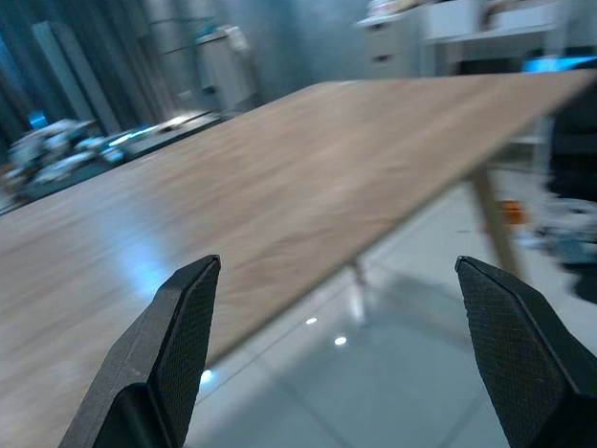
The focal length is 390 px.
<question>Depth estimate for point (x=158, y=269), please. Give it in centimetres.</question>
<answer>40 centimetres</answer>
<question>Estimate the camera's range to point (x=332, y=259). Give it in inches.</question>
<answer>14 inches</answer>
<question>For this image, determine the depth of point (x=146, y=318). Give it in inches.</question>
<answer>3 inches</answer>
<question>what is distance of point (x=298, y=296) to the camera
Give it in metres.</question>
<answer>0.32 metres</answer>
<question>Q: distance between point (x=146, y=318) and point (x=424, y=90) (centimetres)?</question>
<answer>81 centimetres</answer>
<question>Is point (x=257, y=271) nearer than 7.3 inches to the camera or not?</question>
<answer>no</answer>
